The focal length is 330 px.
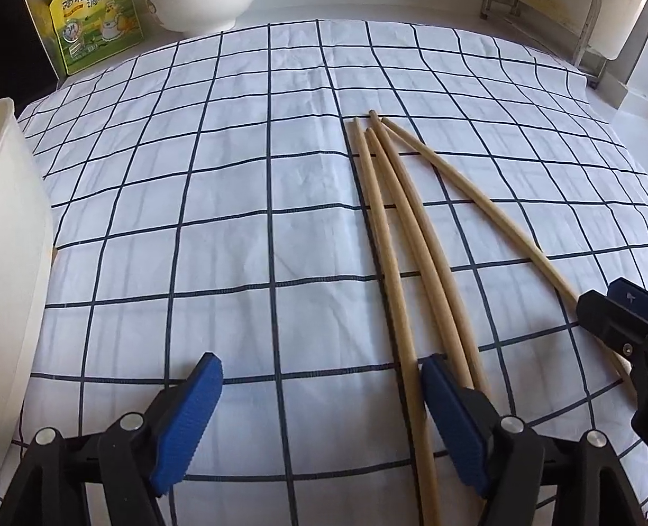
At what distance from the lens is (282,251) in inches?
5.67

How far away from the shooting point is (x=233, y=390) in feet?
0.373

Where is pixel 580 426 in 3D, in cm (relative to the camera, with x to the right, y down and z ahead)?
(12.0, 7.5, 10.0)

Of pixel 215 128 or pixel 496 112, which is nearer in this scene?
pixel 215 128

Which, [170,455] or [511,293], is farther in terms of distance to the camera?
[511,293]

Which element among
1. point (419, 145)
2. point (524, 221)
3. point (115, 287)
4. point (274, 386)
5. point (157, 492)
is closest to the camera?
point (157, 492)

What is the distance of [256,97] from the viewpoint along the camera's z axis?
211 millimetres

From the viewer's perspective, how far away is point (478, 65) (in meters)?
0.255

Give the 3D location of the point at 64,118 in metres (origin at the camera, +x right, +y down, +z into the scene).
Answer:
(-0.257, -0.148, 0.221)

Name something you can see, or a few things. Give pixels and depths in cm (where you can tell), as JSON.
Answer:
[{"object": "checked cloth", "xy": [216, 184], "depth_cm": 16.6}, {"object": "yellow pouch", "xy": [94, 10]}]

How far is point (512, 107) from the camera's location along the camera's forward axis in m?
0.221

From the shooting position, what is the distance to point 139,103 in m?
0.219

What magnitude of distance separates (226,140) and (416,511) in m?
0.215

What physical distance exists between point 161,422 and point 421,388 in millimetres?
92

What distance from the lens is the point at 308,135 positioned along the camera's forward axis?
0.606ft

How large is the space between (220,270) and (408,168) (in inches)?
4.52

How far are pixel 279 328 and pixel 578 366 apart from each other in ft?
0.475

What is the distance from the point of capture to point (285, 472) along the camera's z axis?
9.8 cm
